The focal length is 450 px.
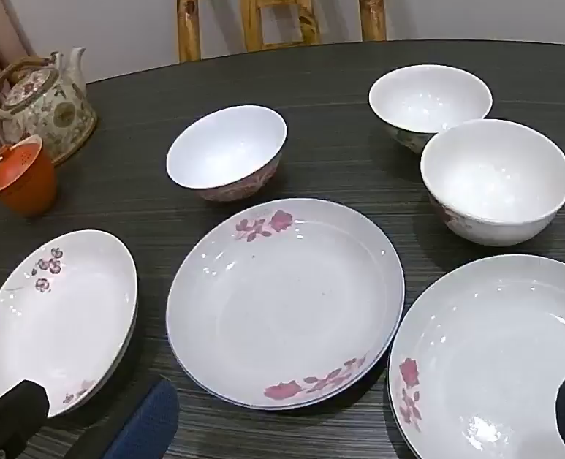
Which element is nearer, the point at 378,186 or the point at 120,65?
the point at 378,186

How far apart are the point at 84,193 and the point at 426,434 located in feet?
1.379

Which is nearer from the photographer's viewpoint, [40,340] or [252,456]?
[252,456]

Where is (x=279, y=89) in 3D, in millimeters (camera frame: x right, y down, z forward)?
(-7, -161, 511)

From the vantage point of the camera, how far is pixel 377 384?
0.877 feet

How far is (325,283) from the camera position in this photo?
12.70 inches

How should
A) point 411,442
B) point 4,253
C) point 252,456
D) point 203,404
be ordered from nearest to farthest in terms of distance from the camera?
point 411,442
point 252,456
point 203,404
point 4,253

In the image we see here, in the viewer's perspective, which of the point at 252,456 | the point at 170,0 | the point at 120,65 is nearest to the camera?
the point at 252,456

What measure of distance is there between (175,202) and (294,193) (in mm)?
116

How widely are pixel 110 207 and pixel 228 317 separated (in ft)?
0.663

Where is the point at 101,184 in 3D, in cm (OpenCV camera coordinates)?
(-20.2, -5.0, 47.6)

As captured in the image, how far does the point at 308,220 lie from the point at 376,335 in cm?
11.1

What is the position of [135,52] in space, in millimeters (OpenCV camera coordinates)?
(-325, -369, 881)

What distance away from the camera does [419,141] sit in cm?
35.1

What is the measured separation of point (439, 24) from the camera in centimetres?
67.5

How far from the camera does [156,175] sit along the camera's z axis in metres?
0.459

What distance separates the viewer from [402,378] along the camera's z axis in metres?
0.245

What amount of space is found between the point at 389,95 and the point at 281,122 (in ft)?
0.331

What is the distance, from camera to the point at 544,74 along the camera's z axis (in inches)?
17.22

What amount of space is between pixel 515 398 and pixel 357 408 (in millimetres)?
98

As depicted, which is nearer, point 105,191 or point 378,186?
point 378,186

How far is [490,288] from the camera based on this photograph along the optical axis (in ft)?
0.879

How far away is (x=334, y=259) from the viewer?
1.084 ft
